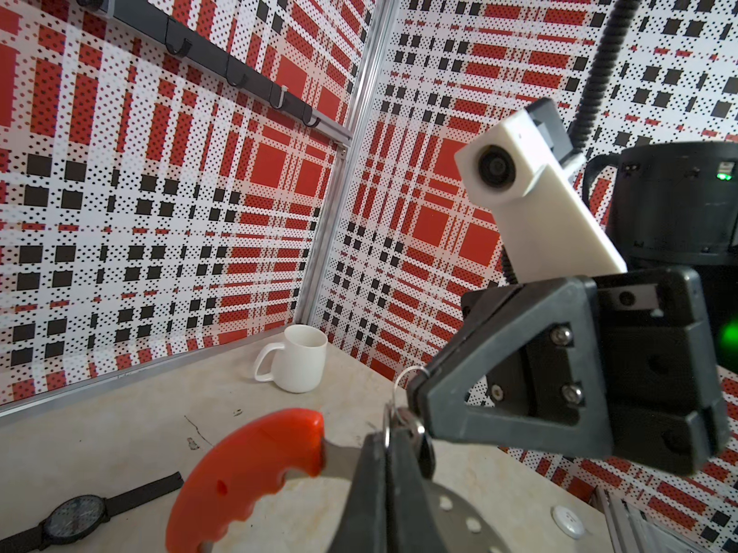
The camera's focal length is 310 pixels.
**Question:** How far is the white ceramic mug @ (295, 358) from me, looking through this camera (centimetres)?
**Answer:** Approximately 54.8 cm.

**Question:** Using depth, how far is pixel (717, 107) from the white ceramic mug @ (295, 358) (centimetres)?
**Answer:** It's about 78.0 cm.

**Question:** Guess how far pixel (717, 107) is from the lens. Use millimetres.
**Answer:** The depth is 457 mm.

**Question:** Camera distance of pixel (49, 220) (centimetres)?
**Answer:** I'd say 39.4 cm.

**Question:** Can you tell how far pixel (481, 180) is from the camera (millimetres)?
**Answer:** I'd say 149 mm.

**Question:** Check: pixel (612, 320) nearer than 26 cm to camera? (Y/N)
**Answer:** Y.

